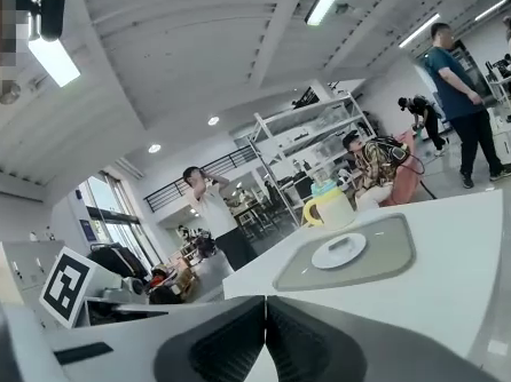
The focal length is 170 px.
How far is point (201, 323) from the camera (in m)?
0.069
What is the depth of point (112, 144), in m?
1.847
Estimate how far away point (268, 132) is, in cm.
205.7
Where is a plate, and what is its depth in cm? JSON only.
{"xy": [340, 253], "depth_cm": 40.3}
